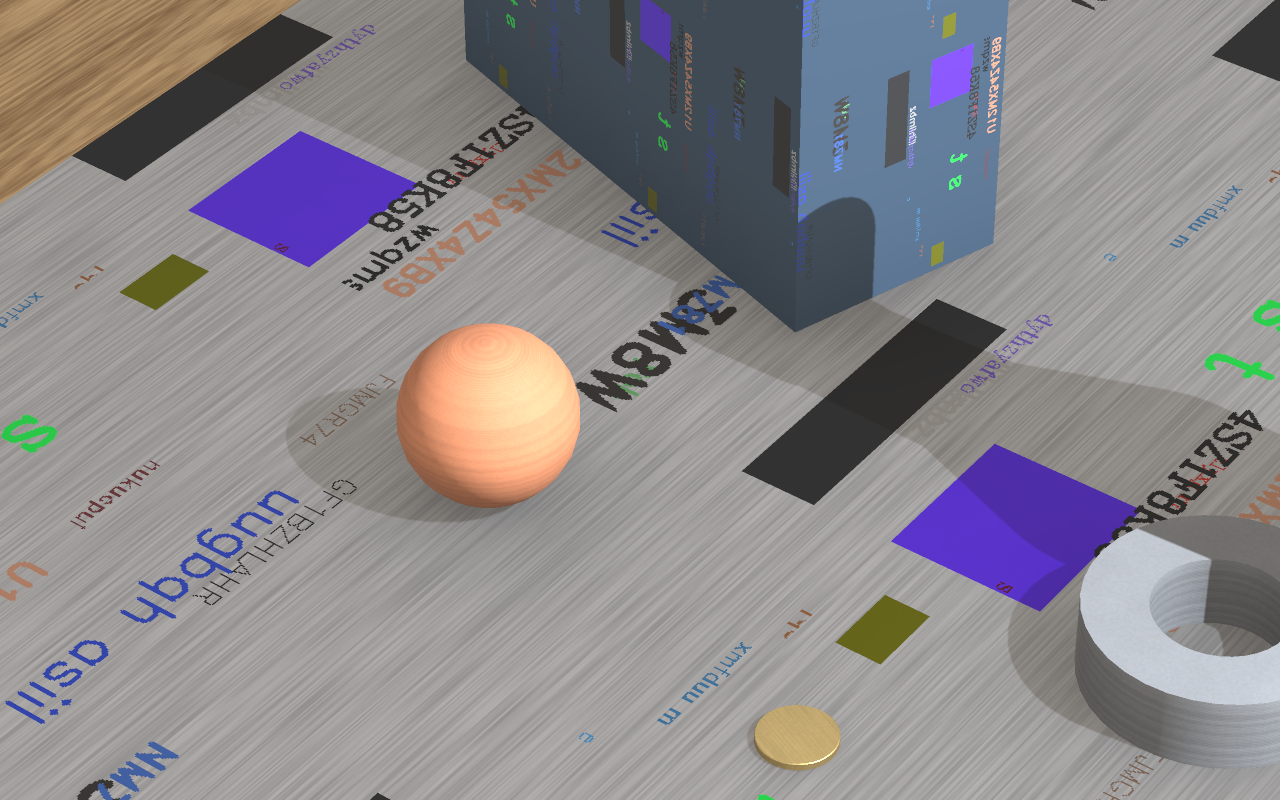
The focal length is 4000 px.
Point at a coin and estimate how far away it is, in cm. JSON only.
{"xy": [797, 737], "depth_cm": 87.3}
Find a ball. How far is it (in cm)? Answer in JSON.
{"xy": [488, 415], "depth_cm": 90.8}
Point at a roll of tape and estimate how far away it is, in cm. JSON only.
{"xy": [1170, 676], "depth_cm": 86.3}
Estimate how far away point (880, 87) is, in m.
0.957
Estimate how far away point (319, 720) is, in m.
0.881
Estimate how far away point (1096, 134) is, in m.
1.053
